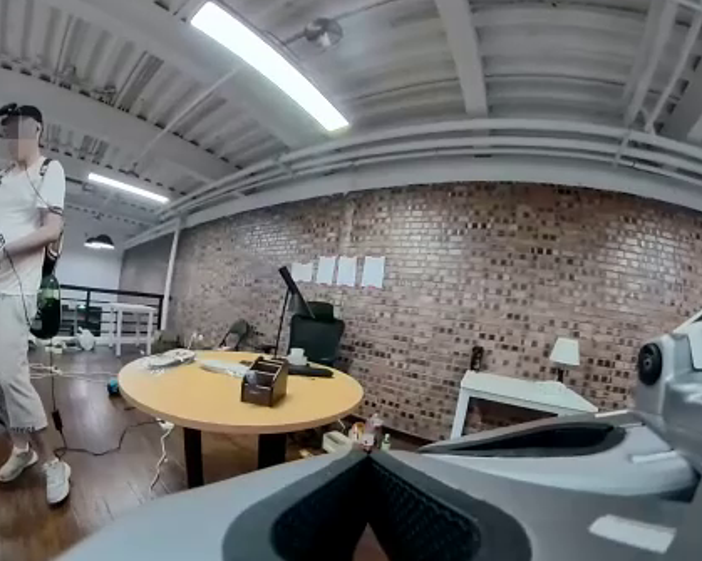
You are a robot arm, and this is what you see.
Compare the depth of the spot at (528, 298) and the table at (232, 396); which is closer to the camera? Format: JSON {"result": "table at (232, 396)"}
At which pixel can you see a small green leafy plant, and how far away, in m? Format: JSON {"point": null, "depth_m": null}
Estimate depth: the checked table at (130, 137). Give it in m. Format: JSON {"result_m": null}
